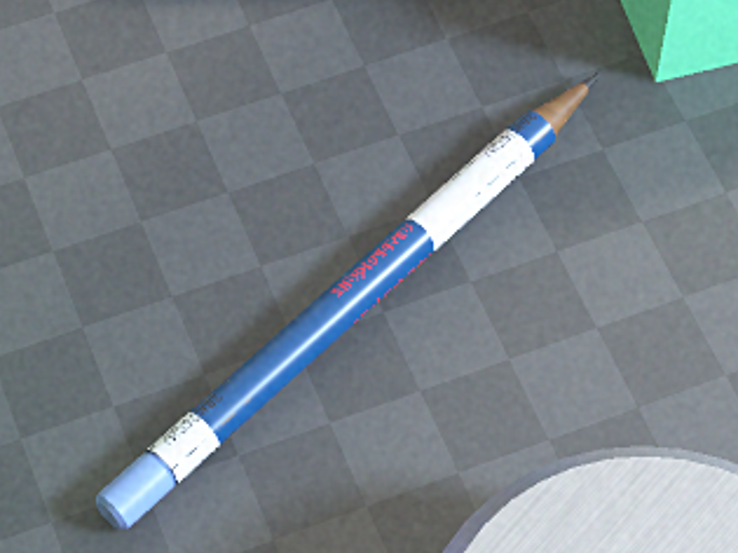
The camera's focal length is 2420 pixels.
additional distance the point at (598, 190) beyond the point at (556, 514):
0.075 metres
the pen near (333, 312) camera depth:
0.482 metres
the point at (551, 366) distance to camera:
0.486 metres
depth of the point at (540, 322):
0.491 metres
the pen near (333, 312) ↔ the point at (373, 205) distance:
0.033 metres
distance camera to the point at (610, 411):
0.481 metres
